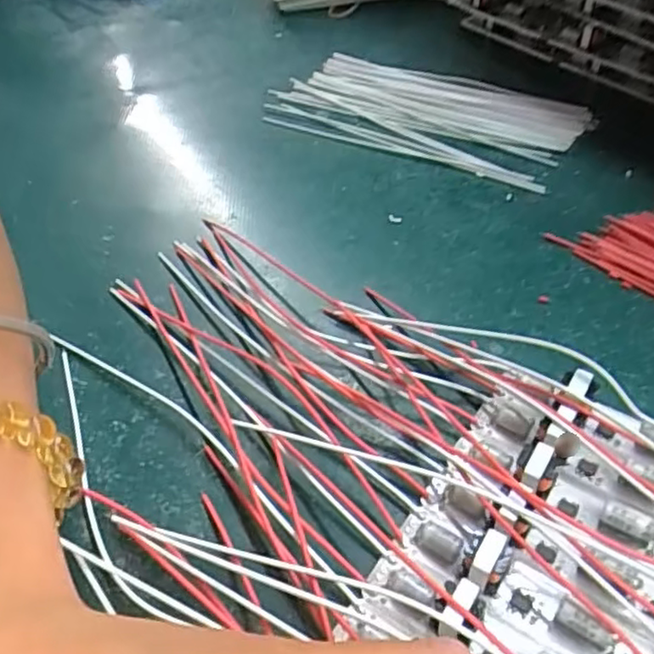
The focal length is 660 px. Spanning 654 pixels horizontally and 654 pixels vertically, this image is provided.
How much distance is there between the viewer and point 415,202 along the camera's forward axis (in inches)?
10.81

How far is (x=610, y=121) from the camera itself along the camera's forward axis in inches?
11.94

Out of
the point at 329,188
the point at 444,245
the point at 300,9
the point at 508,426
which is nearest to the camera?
the point at 508,426

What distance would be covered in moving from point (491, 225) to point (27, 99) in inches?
10.47

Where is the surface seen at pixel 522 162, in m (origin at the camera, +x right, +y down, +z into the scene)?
(0.085, -0.071, 0.287)

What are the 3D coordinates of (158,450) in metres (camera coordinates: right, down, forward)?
(-0.051, 0.037, 0.199)

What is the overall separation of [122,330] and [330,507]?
10.1 centimetres

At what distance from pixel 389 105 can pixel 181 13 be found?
0.178 m

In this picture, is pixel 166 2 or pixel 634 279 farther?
pixel 166 2

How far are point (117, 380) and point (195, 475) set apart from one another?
4.6 cm

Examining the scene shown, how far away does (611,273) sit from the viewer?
0.239m

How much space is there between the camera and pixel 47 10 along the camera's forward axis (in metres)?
0.465

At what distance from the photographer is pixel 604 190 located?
275 mm

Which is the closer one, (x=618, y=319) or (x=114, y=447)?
(x=114, y=447)

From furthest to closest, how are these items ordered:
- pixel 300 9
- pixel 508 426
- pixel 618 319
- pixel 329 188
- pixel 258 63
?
pixel 300 9, pixel 258 63, pixel 329 188, pixel 618 319, pixel 508 426

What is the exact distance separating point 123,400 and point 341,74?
0.220 meters

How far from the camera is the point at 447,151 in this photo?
30.0 cm

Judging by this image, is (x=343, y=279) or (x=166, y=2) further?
(x=166, y=2)

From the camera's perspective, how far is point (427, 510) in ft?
0.589

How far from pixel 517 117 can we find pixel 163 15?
0.251 m

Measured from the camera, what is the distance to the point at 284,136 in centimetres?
32.3

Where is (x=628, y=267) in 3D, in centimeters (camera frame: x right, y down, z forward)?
(11.0, -2.1, 24.0)

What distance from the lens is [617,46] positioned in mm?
317
